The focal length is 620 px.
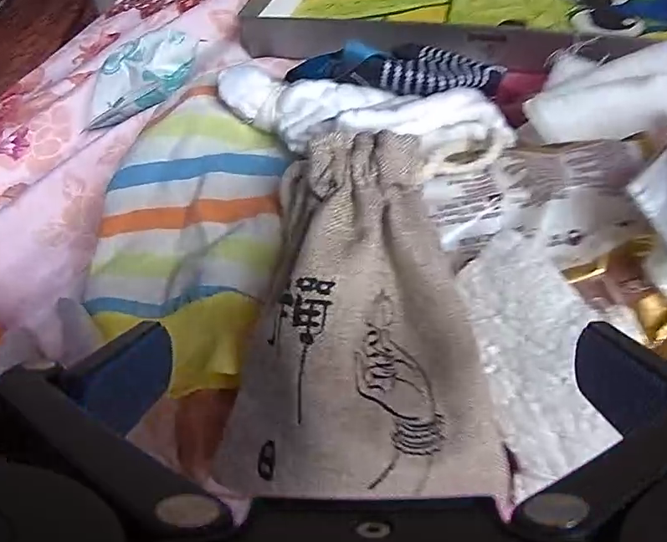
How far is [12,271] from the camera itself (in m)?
0.371

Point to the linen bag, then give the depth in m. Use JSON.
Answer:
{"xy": [371, 311], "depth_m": 0.215}

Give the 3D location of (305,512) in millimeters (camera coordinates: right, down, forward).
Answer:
(-3, 25, 62)

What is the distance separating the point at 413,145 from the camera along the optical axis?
0.248 meters

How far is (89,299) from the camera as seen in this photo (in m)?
0.297

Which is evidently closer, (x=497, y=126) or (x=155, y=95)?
(x=497, y=126)

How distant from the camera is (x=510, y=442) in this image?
0.214 meters

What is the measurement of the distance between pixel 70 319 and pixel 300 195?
13.2 centimetres

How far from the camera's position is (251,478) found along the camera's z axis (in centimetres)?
21.6

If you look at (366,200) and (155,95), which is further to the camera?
(155,95)

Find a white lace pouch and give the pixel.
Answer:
(525, 338)

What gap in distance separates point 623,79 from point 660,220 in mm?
113

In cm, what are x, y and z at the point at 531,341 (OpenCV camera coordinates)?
(6.9, 2.6, 21.3)

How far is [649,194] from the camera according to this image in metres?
0.200

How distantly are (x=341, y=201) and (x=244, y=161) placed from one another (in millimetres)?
85

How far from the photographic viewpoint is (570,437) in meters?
0.205

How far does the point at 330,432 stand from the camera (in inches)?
8.16

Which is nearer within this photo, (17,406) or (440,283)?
(17,406)

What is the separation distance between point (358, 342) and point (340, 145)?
0.291 ft
